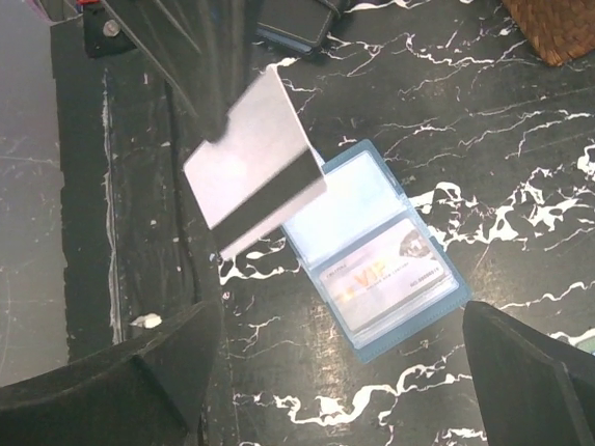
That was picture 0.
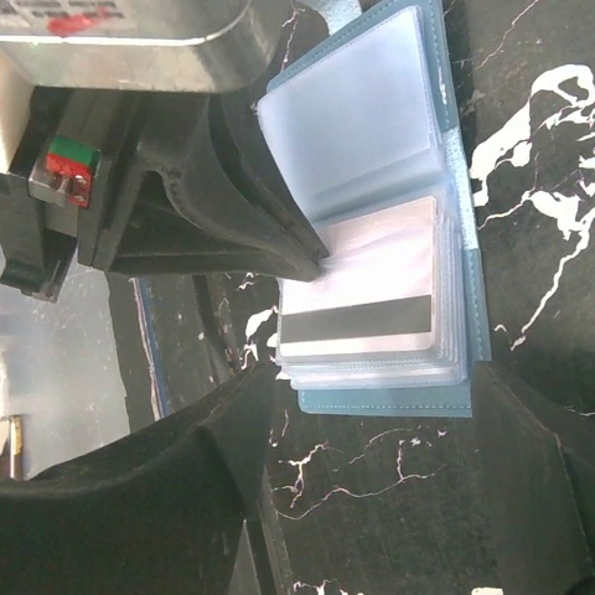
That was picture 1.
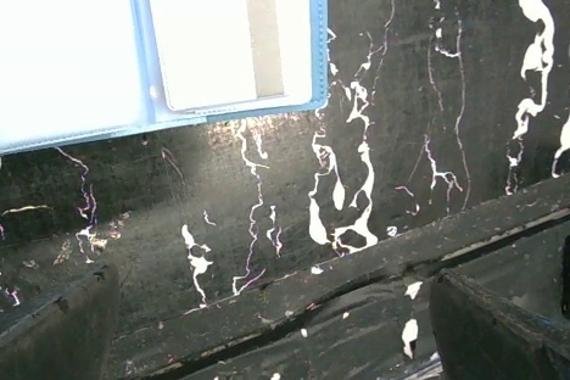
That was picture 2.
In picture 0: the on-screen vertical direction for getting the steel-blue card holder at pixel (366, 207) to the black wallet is up
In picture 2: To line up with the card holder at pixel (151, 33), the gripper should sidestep left.
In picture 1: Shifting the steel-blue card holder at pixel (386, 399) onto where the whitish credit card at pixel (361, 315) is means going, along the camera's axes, 1 centimeter to the left, 3 centimeters up and 1 centimeter back.
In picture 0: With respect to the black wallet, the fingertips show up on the right side of the frame.
